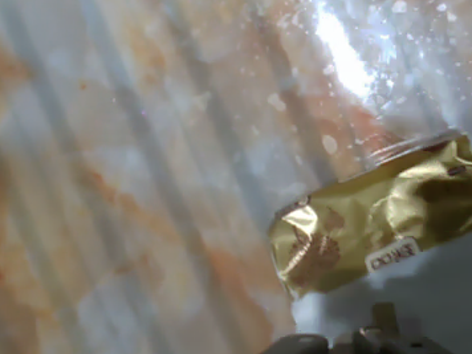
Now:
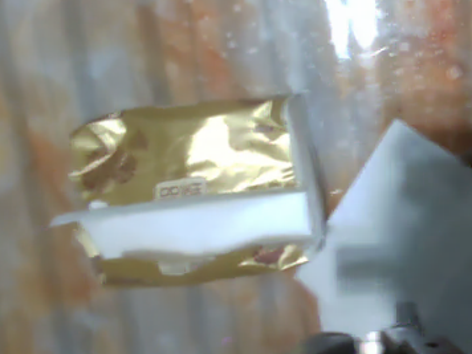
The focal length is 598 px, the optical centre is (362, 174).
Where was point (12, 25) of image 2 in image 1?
[164, 148]
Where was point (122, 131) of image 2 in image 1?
[314, 216]
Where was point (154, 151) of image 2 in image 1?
[353, 226]
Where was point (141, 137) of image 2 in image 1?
[334, 216]
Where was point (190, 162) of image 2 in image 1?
[394, 225]
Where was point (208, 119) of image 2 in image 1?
[398, 178]
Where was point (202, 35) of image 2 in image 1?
[348, 100]
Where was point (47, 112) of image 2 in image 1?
[217, 222]
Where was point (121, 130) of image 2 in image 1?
[312, 215]
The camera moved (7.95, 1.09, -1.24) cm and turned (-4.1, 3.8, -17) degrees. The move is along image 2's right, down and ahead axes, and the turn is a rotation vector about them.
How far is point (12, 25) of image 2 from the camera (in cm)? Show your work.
In image 1: (164, 148)
Lens distortion: small
Corrected for the turn = (164, 148) rotated by (4.1, -3.8, 17) degrees = (141, 40)
Disparity in x = 141 − 12 = 129 px
Pixels from centre = 141 − 362 = -221 px
Depth = (focal length × move right − pixels from centre × move ahead) / disparity = (598 × 7.95 − (-221) × (-1.24)) / 129 = (4754.1 − 274.04) / 129 = 4480.06 / 129 = 34.7 cm
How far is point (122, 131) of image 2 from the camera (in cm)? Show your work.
In image 1: (314, 216)
Lens distortion: small
Corrected for the turn = (314, 216) rotated by (4.1, -3.8, 17) degrees = (271, 152)
Disparity in x = 271 − 122 = 149 px
Pixels from centre = 271 − 362 = -91 px
Depth = (focal length × move right − pixels from centre × move ahead) / disparity = (598 × 7.95 − (-91) × (-1.24)) / 149 = (4754.1 − 112.84) / 149 = 4641.26 / 149 = 31.1 cm
